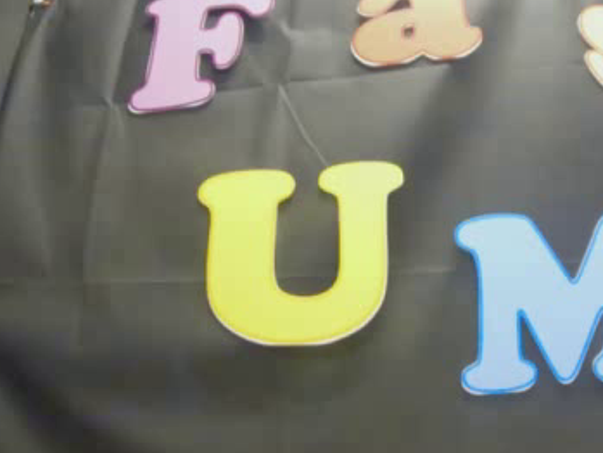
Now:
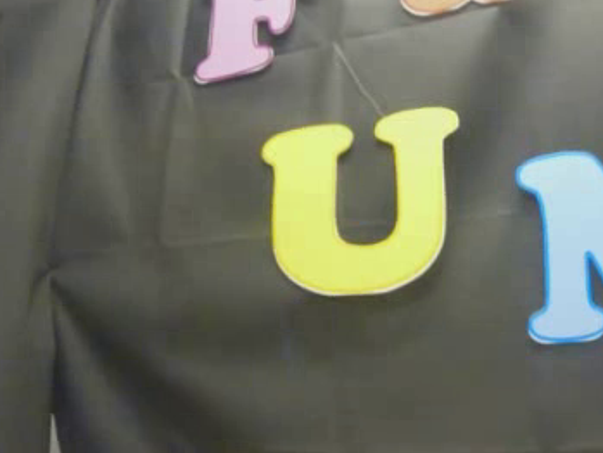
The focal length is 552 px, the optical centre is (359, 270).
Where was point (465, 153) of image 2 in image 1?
[406, 208]
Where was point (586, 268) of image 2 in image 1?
[517, 325]
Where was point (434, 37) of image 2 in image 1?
[382, 89]
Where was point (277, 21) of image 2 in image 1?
[222, 55]
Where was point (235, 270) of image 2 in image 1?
[164, 313]
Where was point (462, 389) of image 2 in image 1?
[396, 438]
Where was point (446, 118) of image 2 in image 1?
[391, 174]
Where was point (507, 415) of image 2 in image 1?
out of view
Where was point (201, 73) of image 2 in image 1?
[136, 102]
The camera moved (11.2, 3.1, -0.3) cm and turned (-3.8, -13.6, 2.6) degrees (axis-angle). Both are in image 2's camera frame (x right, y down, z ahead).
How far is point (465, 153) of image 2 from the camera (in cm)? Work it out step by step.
Same point in image 1: (406, 208)
Lens distortion: too large to triangulate
Depth by eye ≈ 88.6 cm
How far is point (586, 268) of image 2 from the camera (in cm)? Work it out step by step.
Same point in image 1: (517, 325)
Lens distortion: too large to triangulate
Depth by eye ≈ 79.5 cm
